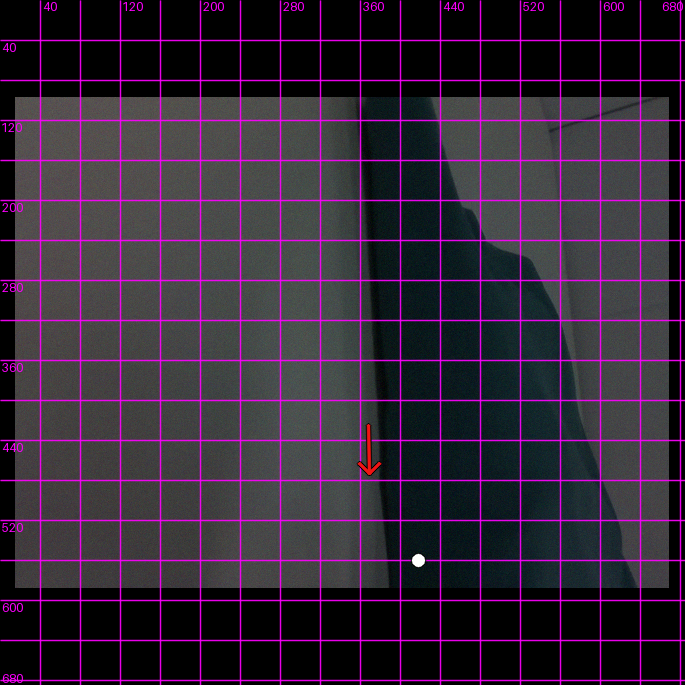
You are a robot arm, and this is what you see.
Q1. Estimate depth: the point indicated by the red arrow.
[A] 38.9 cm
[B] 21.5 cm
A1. [B] 21.5 cm

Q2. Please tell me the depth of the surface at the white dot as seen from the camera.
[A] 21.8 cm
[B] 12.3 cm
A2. [A] 21.8 cm

